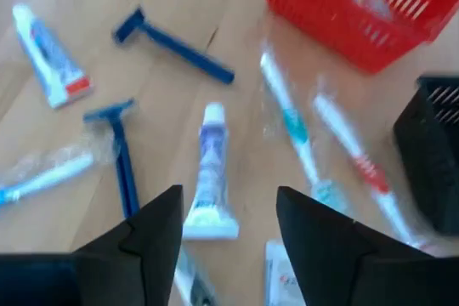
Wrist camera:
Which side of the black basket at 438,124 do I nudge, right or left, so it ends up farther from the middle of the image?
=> left
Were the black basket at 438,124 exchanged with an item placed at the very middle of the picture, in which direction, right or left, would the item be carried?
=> right
